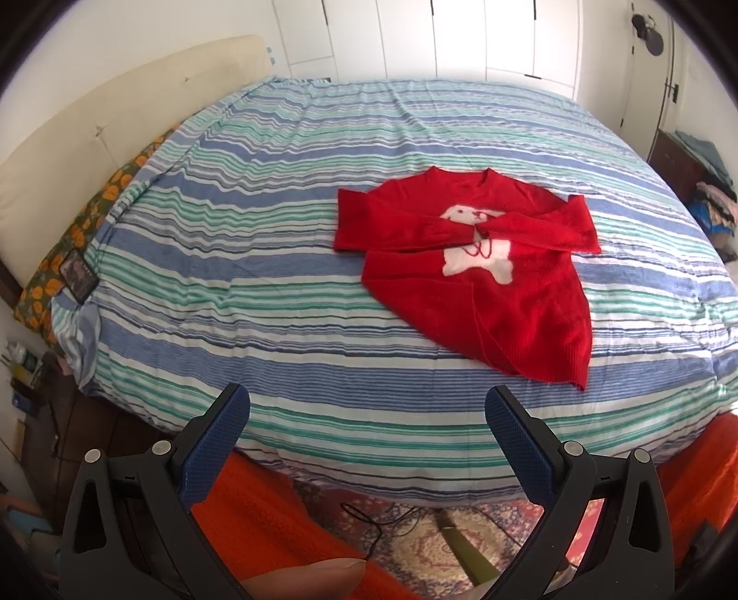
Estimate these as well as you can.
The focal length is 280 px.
| real distance the surface at (547, 200) to the surface at (258, 270) | 58 cm. |
| depth order the surface at (435, 351) vs the surface at (227, 295) - farther | The surface at (227, 295). |
| proximity winner the surface at (547, 200) vs the surface at (234, 152) | The surface at (547, 200). |
| camera range to the surface at (269, 152) | 71 cm. |
